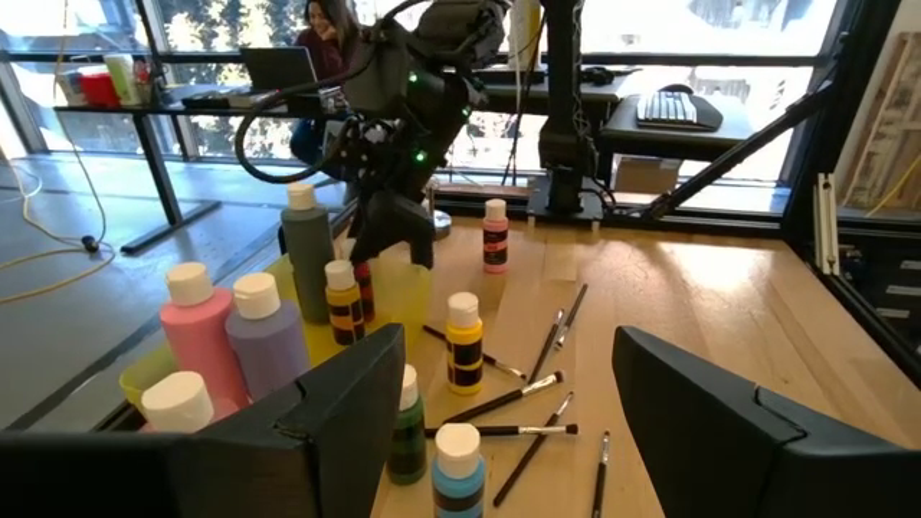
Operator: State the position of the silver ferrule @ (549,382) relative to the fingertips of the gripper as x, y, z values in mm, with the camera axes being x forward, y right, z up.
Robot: (350, 73, -98)
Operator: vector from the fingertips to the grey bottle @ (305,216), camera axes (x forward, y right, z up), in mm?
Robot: (379, -177, 69)
